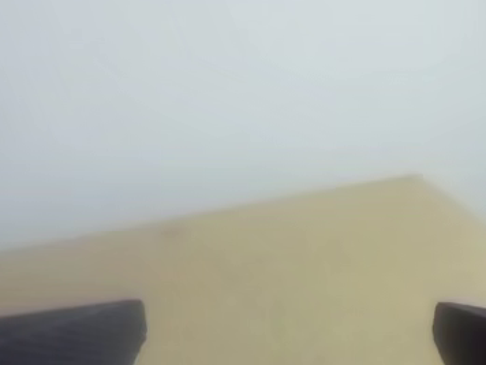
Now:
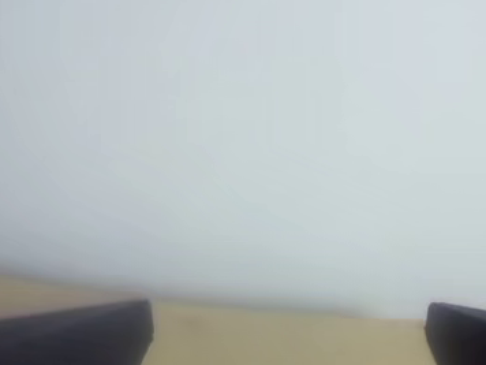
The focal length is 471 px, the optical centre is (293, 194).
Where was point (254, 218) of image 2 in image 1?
[210, 128]
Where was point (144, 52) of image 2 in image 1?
[66, 2]
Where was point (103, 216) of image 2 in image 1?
[66, 173]
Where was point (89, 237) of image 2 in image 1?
[58, 199]
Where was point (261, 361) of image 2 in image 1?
[244, 242]
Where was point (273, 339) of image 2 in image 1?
[253, 223]
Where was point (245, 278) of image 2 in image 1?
[219, 194]
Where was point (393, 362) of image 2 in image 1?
[382, 211]
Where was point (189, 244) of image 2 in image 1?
[155, 174]
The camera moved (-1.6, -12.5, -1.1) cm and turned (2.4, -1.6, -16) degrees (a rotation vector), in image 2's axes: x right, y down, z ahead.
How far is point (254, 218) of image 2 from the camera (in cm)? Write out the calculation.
In image 1: (210, 128)
Lens distortion: small
Without the rotation = (210, 128) rotated by (-2.4, 1.6, 16) degrees = (242, 130)
Parallax in y = 130 - 218 = -88 px
Pixels from centre = 130 - 194 = -64 px
Depth = (focal length * move down - pixels from centre * move ahead) / parallax = (471 * (-12.5) - (-64) * (-1.1)) / (-88) = (-5887.5 - 70.4) / (-88) = -5957.9 / (-88) = 67.7 cm
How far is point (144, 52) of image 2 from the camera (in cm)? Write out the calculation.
In image 1: (66, 2)
Lens distortion: too large to triangulate
Estimated depth: about 58.2 cm
